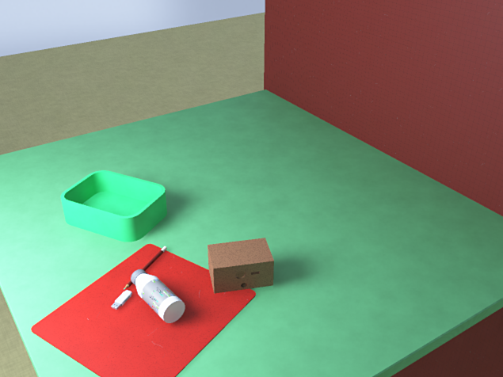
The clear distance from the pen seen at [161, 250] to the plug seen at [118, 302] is 0.7 centimetres.
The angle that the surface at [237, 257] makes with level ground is 0°.
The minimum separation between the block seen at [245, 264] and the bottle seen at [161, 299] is 7.2 centimetres.
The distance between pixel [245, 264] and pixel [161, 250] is 20.6 centimetres.
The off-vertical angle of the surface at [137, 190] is 0°.
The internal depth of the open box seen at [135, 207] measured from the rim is 5.3 centimetres.
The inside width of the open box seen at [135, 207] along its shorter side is 13.4 centimetres.
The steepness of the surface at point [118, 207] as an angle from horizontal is 0°.
